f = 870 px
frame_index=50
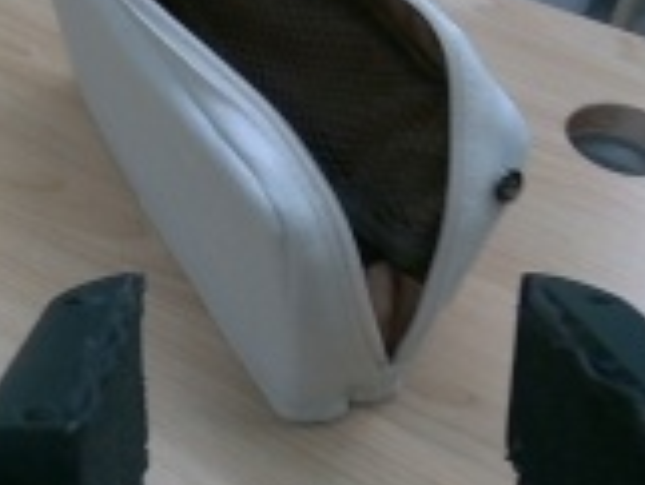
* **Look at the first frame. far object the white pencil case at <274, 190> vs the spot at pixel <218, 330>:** The spot at pixel <218, 330>
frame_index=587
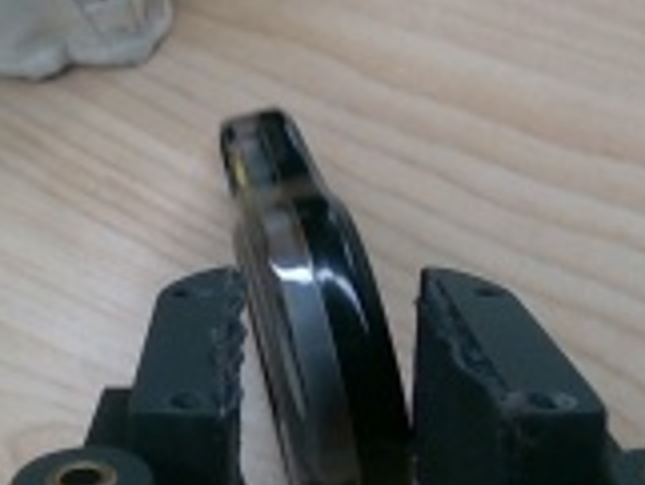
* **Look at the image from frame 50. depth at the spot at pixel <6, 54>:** 394 mm
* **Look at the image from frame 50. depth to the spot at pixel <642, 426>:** 73 mm
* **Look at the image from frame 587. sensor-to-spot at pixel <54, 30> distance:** 199 mm
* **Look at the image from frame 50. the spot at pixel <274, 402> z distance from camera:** 266 mm
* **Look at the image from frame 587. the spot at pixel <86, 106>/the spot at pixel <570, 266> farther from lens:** The spot at pixel <86, 106>
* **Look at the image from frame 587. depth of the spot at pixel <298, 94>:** 202 mm
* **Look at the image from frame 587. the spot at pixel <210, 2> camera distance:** 226 mm
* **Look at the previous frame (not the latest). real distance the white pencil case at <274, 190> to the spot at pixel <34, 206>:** 153 mm
